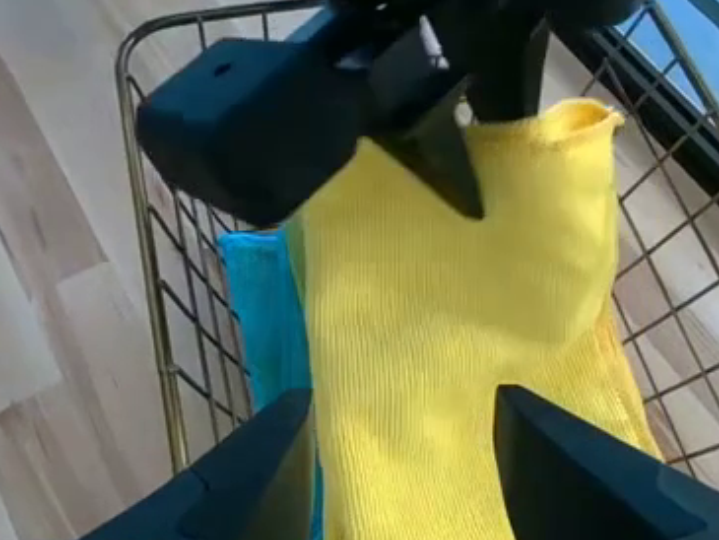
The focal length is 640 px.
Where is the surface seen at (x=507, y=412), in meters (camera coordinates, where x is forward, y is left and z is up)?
(0.098, -0.023, -0.022)

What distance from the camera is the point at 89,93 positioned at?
383 mm

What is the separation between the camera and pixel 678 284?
0.359 m

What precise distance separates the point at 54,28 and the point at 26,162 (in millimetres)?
103

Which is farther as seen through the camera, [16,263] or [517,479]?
[16,263]

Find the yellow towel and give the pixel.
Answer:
(459, 381)

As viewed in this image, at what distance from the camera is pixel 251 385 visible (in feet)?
0.981

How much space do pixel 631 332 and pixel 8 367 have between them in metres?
0.317

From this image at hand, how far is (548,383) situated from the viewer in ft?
0.759

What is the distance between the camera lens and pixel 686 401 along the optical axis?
32.7cm

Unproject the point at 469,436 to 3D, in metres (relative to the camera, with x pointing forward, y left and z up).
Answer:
(0.220, -0.038, -0.058)

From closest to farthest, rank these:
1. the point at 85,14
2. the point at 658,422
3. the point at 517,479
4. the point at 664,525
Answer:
the point at 664,525
the point at 517,479
the point at 658,422
the point at 85,14

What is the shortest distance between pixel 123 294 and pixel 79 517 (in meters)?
0.110

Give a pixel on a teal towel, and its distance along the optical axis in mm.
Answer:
(262, 284), 311 mm

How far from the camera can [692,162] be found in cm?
39.5

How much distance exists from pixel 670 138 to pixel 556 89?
7.7 centimetres

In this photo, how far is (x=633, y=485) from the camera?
0.225 ft

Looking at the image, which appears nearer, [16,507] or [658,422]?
[16,507]

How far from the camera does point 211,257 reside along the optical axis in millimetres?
341

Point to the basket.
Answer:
(215, 341)
